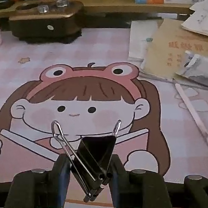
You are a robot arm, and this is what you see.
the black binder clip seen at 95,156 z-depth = 12.2 centimetres
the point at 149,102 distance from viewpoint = 29.7 centimetres
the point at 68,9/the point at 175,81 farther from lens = the point at 68,9
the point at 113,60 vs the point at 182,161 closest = the point at 182,161
